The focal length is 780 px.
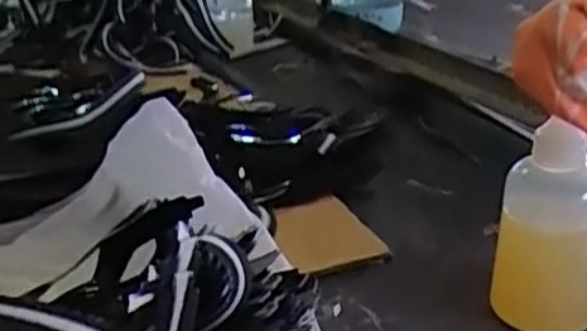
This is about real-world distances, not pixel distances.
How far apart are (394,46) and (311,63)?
10.8 centimetres

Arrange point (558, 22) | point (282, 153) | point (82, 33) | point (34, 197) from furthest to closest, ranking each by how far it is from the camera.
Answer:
point (82, 33) → point (282, 153) → point (34, 197) → point (558, 22)

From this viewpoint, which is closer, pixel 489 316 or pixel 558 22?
pixel 558 22

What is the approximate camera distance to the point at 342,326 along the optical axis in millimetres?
469

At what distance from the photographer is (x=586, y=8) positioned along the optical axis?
0.384m

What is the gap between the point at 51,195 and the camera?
1.982 ft

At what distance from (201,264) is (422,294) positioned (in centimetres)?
16.9

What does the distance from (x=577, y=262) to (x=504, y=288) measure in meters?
0.045

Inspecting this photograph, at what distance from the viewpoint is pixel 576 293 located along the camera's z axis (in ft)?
1.461

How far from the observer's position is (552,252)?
43.9 cm

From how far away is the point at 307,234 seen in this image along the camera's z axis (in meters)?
0.582

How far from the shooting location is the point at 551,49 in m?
0.390

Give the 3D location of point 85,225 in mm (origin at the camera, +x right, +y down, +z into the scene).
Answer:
(-157, 45, 594)

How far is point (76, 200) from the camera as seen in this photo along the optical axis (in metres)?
0.584

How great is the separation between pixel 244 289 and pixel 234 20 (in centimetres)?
69.3

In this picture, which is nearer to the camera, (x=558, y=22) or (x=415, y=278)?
(x=558, y=22)

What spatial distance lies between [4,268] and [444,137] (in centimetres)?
42.1

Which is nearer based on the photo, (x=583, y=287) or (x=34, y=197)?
(x=583, y=287)

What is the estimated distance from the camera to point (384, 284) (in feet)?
1.688

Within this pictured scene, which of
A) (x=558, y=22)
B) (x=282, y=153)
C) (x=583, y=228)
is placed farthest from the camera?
(x=282, y=153)

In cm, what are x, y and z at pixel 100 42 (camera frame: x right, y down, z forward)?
(-23.7, -15.1, 96.9)

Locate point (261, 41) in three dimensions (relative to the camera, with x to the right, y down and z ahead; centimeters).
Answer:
(-4.5, -17.9, 112.5)

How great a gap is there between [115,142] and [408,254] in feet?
0.717
